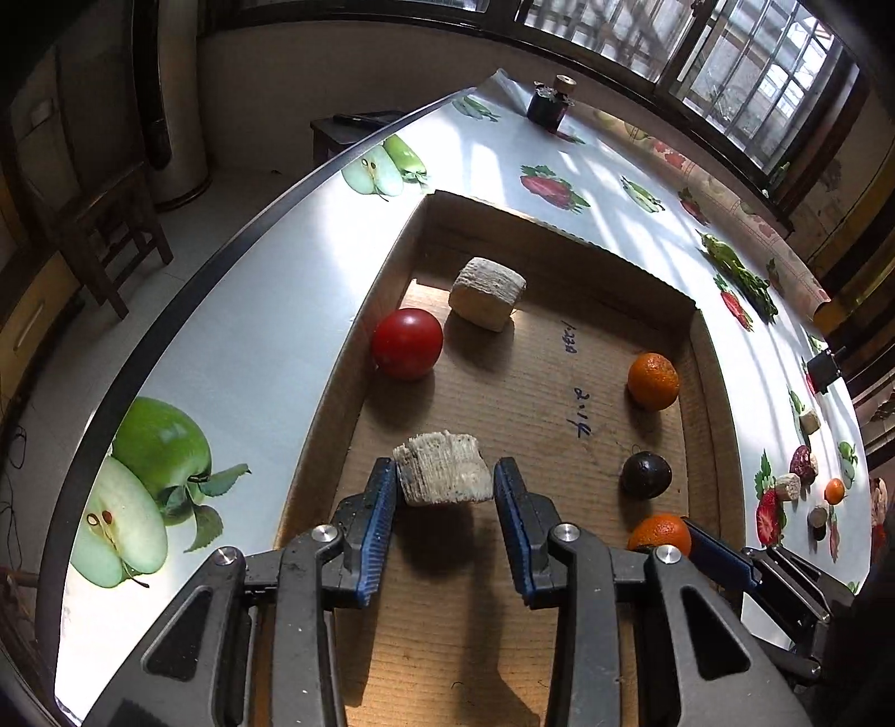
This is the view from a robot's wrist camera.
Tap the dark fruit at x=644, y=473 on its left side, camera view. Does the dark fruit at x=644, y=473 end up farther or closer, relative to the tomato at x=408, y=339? Farther.
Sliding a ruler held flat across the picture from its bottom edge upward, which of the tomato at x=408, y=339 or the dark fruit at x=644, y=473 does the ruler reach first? The dark fruit.
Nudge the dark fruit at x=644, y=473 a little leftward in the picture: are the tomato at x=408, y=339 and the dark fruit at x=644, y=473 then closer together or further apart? Closer together.
